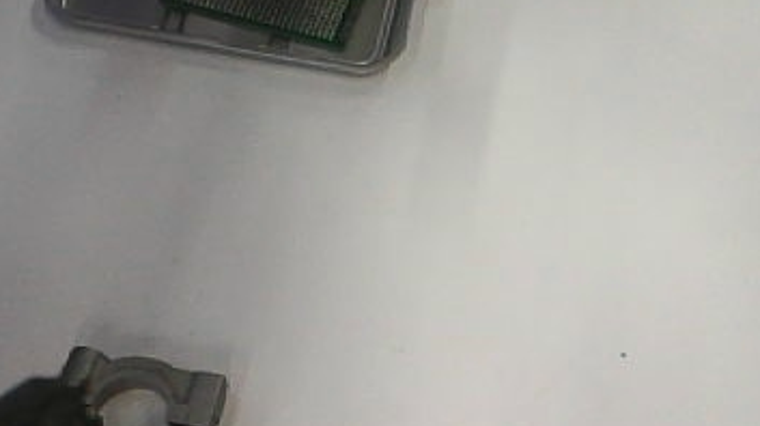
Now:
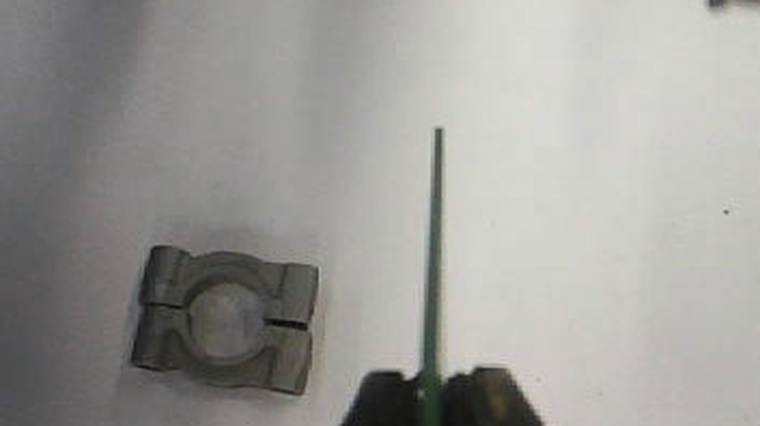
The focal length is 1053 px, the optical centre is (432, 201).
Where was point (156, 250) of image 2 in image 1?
[75, 351]
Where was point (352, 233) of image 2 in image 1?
[265, 349]
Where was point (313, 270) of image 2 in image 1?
[222, 379]
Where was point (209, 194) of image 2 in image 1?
[136, 304]
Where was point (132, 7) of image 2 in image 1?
[90, 132]
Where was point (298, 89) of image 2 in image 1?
[232, 214]
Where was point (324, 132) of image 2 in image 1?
[251, 254]
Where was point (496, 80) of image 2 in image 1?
[417, 219]
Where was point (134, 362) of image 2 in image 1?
out of view
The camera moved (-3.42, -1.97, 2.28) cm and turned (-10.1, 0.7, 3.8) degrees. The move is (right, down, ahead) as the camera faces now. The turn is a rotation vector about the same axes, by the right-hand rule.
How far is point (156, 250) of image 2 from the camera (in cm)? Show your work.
Match in image 1: (75, 351)
Lens distortion: small
Corrected for the turn = (75, 351) rotated by (10.1, -0.7, -3.8) degrees = (69, 188)
Parallax in x = 69 - 156 = -87 px
Pixels from centre = 69 - 432 = -363 px
Depth = (focal length · move right - pixels from centre · move ahead) / parallax = (1053 · (-3.42) - (-363) · 2.28) / (-87) = (-3601.26 - (-827.64)) / (-87) = -2773.62 / (-87) = 31.9 cm
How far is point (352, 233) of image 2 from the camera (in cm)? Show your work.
Match in image 1: (265, 349)
Lens distortion: small
Corrected for the turn = (265, 349) rotated by (10.1, -0.7, -3.8) degrees = (257, 174)
Parallax in x = 257 - 352 = -95 px
Pixels from centre = 257 - 432 = -175 px
Depth = (focal length · move right - pixels from centre · move ahead) / parallax = (1053 · (-3.42) - (-175) · 2.28) / (-95) = (-3601.26 - (-399)) / (-95) = -3202.26 / (-95) = 33.7 cm
